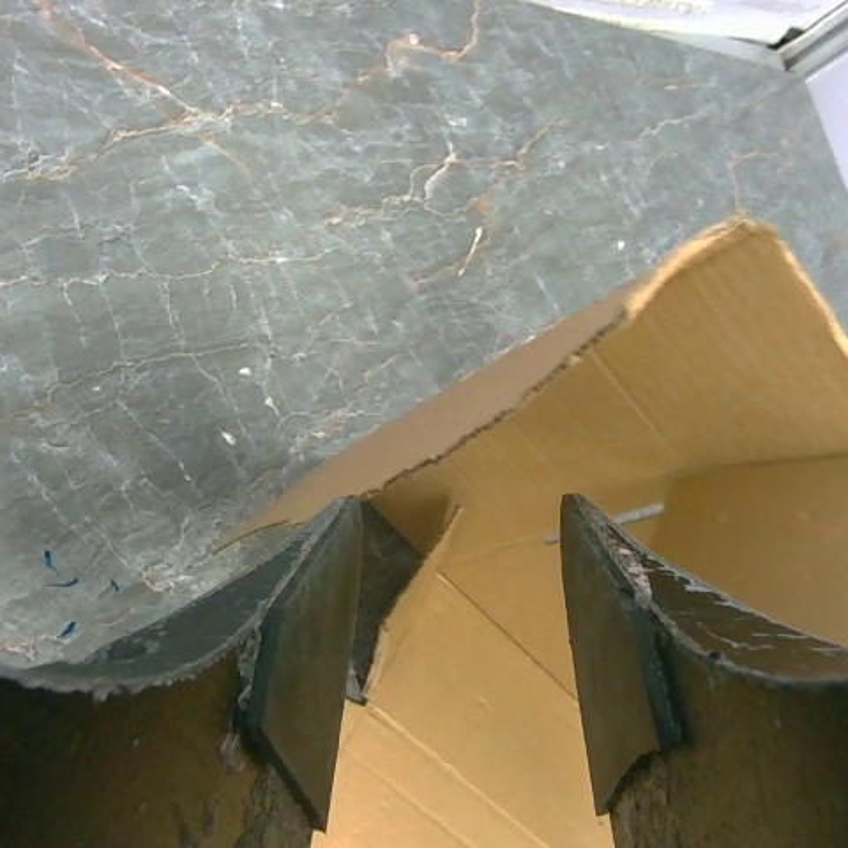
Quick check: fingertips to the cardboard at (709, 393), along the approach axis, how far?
about 3.4 centimetres
